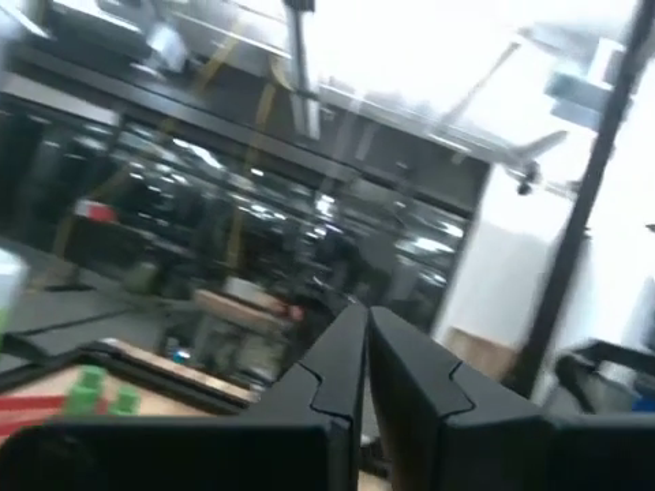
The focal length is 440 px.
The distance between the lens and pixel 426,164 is 418 cm.
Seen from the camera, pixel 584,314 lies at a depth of 352 cm.
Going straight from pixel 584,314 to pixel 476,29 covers 234 cm.
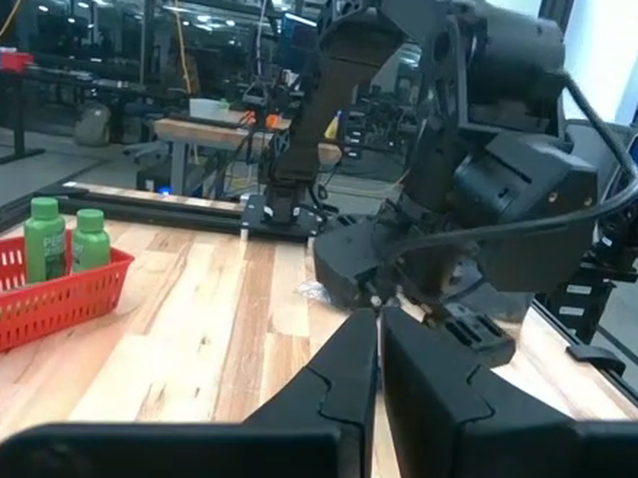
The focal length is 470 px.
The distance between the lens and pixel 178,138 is 191 cm.
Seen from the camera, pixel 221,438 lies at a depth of 3 cm.
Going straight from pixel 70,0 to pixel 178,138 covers 245 cm.
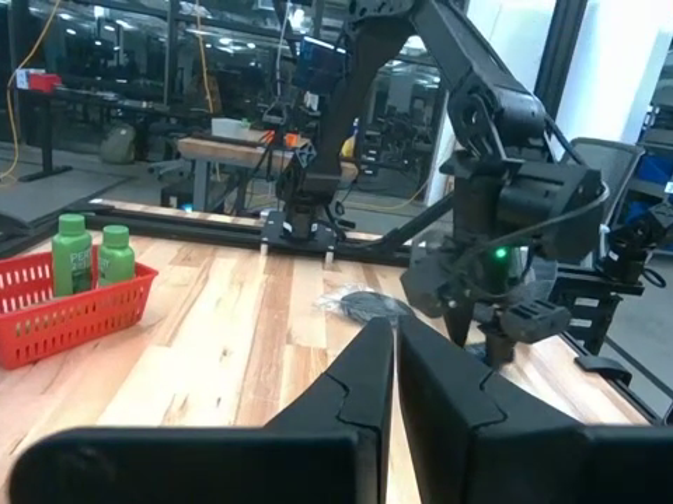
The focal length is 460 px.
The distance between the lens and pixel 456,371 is 7 cm.
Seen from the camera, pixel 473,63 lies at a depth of 41 cm.
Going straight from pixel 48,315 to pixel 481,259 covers 38 cm.
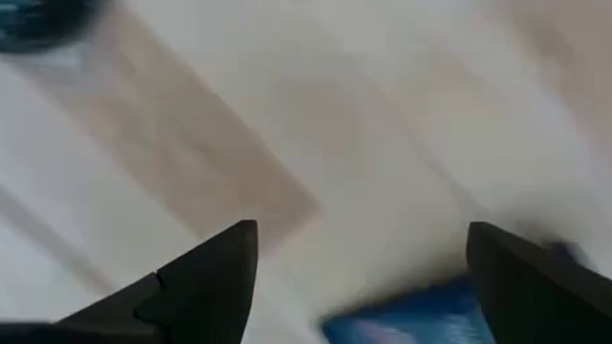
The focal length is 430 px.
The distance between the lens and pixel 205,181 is 17 cm.
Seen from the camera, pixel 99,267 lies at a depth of 18 cm.
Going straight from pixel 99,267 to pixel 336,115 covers 12 cm.
